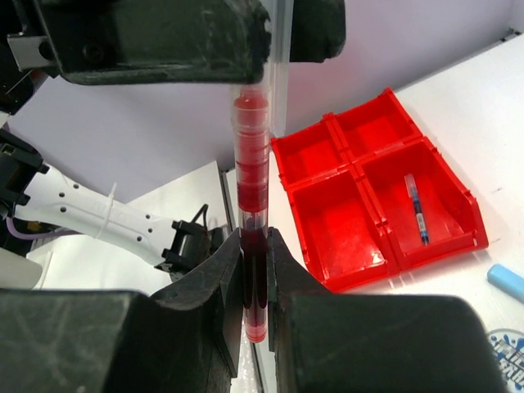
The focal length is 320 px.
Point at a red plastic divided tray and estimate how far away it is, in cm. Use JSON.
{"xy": [345, 167], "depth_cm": 52.6}
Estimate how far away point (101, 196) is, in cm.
43.6
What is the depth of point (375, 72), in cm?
69.7
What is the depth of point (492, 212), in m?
0.474
